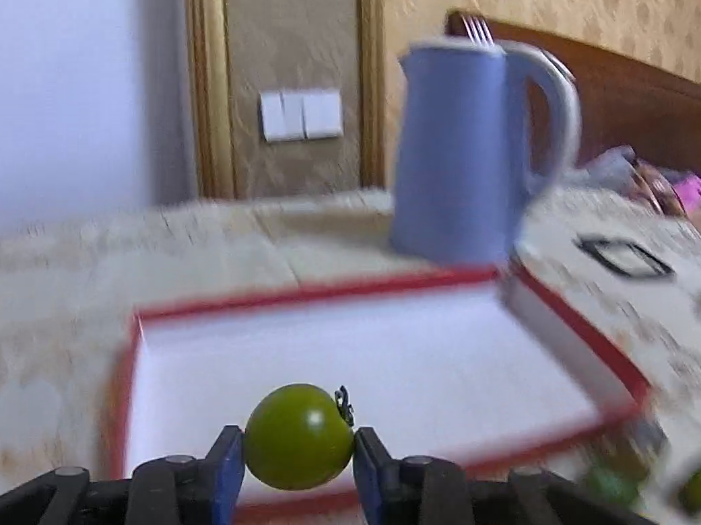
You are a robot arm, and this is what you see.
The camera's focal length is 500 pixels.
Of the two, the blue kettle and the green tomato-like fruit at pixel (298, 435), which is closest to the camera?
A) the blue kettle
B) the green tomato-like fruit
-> B)
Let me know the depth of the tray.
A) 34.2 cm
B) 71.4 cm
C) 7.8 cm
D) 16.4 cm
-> A)
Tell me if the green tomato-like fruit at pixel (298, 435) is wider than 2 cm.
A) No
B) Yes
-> B)
